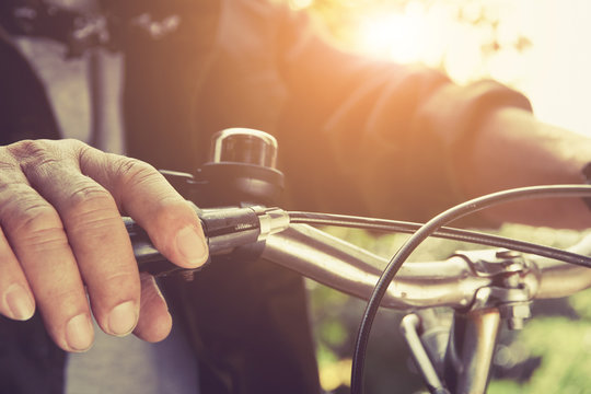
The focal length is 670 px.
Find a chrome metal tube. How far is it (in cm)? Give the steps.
Position in the image: (368, 270)
Edges: (265, 246), (473, 294)
Apparent span = √((473 − 265)² + (294 − 246)²) = 213 px
True span ≈ 12.4 cm
Depth = focal length × true span / apparent span = 670 × 12.4 / 213 = 39.0 cm
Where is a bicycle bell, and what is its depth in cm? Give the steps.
Position in the image: (241, 170)
Edges: (198, 196), (276, 148)
Apparent span = √((276 − 198)² + (196 − 148)²) = 92 px
True span ≈ 5.3 cm
Depth = focal length × true span / apparent span = 670 × 5.3 / 92 = 38.6 cm
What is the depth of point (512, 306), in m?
0.387
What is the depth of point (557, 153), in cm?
55.2
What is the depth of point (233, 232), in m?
0.325
